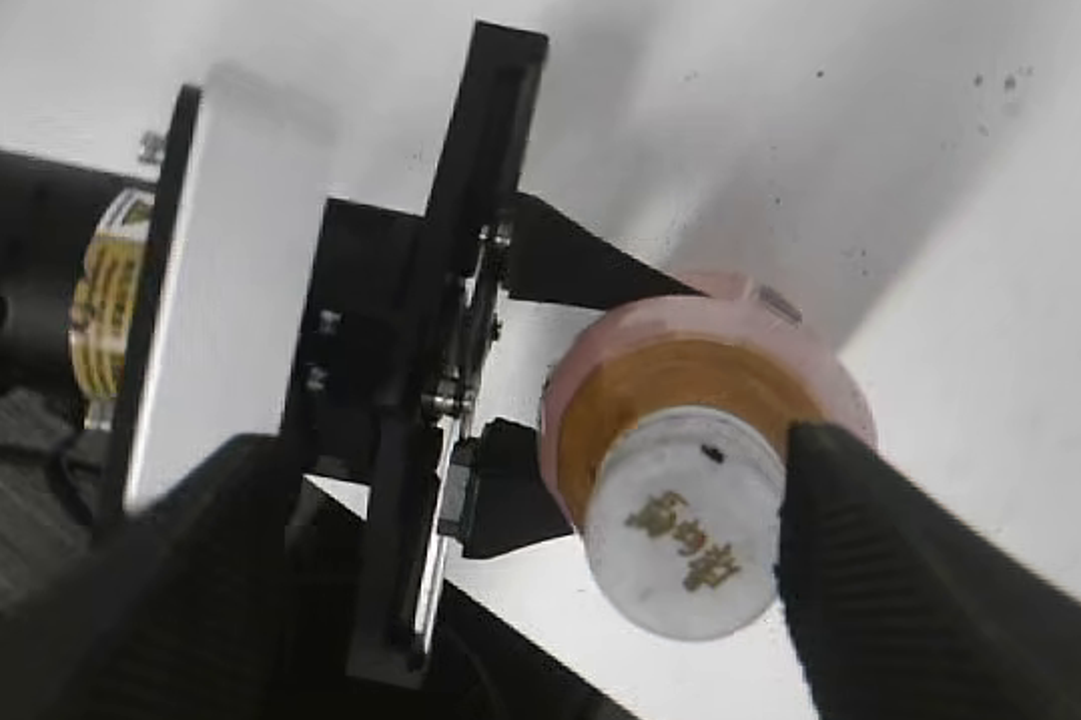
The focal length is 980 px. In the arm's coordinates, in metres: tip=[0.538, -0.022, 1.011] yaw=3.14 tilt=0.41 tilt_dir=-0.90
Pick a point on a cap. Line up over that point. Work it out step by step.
Cap: at (686, 532)
Where the gripper would land: (607, 414)
Offset right in the picture ≈ 0.017 m
Offset up in the picture ≈ -0.008 m
Picture right, in the arm's axes = (cos(yaw), sin(yaw)) = (cos(3.14), sin(3.14)) = (-1.000, 0.002)
Picture up, in the arm's axes = (-sin(yaw), cos(yaw)) = (-0.002, -1.000)
Move = offset right * picture right + offset up * picture up = 0.017 * (-1.000, 0.002) + (-0.008) * (-0.002, -1.000) = (-0.017, 0.008) m
Goal = tip + move = (0.538, -0.022) + (-0.017, 0.008) = (0.521, -0.014) m
Length of the move = sqrt((-0.017)^2 + 0.008^2) = 0.019 m
Lined up before moving (within 0.02 m)? 0.019 < 0.02, so yes
